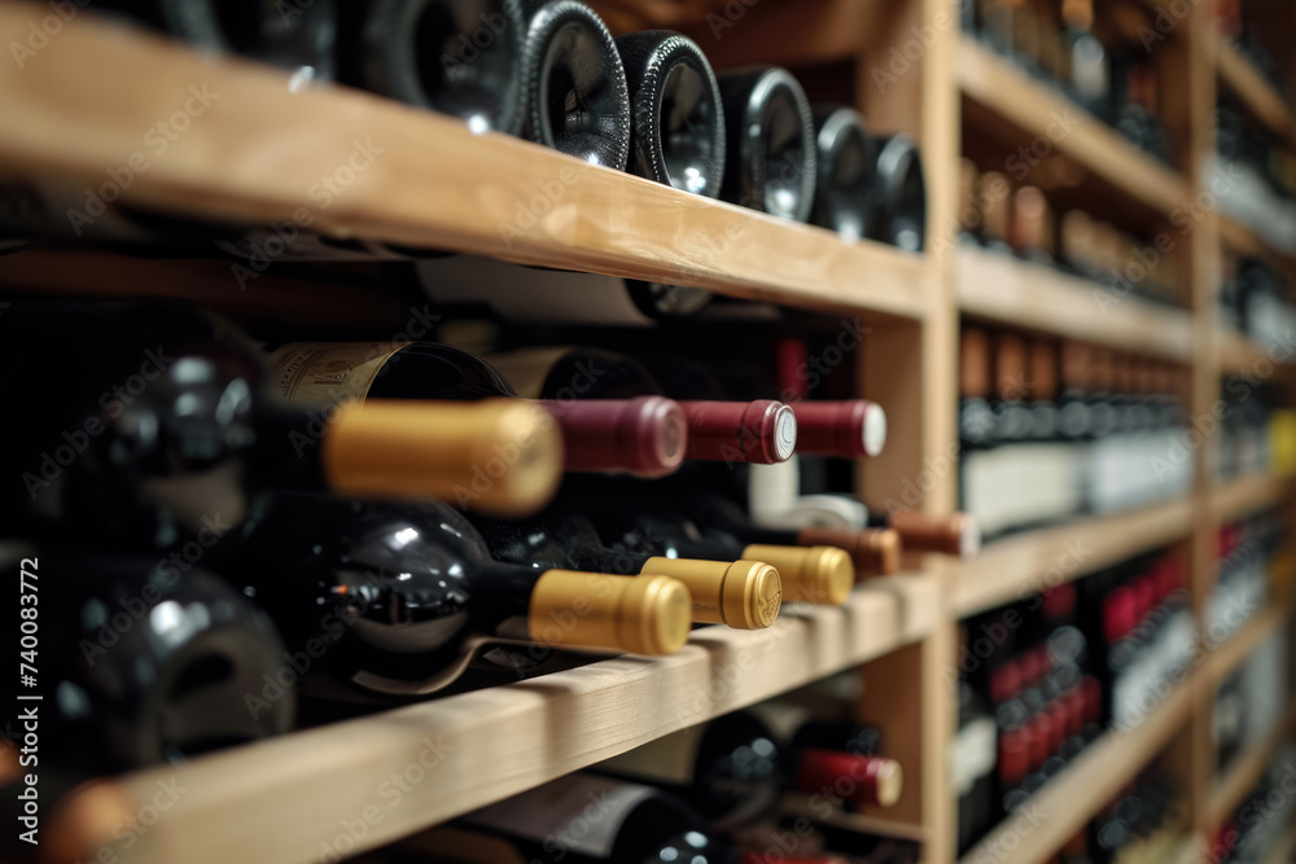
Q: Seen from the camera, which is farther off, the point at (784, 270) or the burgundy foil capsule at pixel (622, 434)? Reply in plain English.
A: The point at (784, 270), it's more distant.
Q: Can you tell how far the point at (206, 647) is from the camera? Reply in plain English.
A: It's about 47.6 cm away.
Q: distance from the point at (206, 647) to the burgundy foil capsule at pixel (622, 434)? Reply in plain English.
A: It comes to 16.7 cm.
